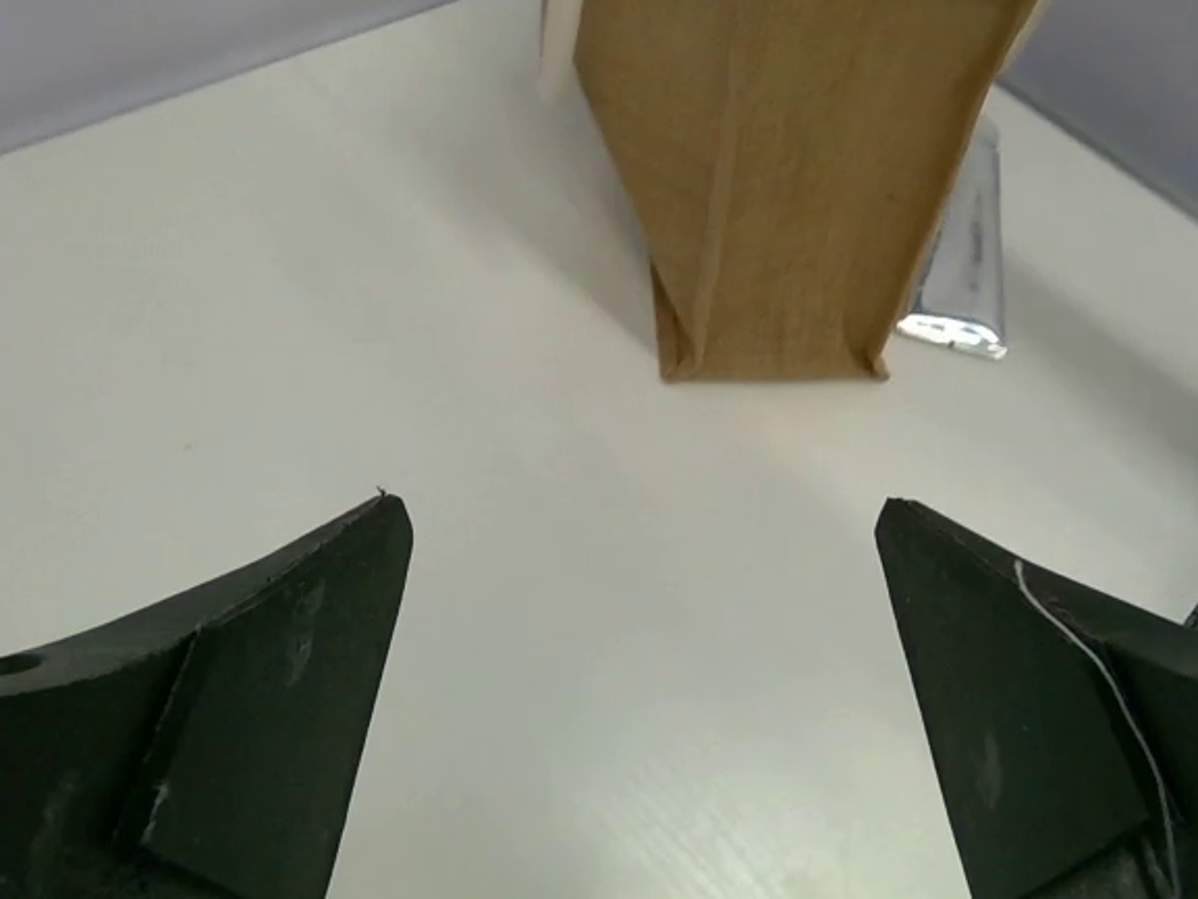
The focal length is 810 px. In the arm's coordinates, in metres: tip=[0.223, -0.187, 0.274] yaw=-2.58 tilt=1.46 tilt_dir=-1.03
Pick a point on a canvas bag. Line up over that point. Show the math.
Canvas bag: pixel (787, 67)
Going straight down, the gripper lands at: (579, 780)
Offset right in the image ≈ 0.068 m
Offset up in the image ≈ 0.266 m
Image right, in the arm's axes = (cos(yaw), sin(yaw)) = (cos(-2.58), sin(-2.58)) = (-0.846, -0.533)
Image up, in the arm's axes = (-sin(yaw), cos(yaw)) = (0.533, -0.846)
Move = offset right × image right + offset up × image up = 0.068 × (-0.846, -0.533) + 0.266 × (0.533, -0.846) = (0.084, -0.261) m
Goal = tip + move = (0.223, -0.187) + (0.084, -0.261) = (0.307, -0.448) m
Distance to move = √(0.084² + (-0.261)²) = 0.274 m
Already lined up (within 0.02 m)? 0.274 ≥ 0.02, so no
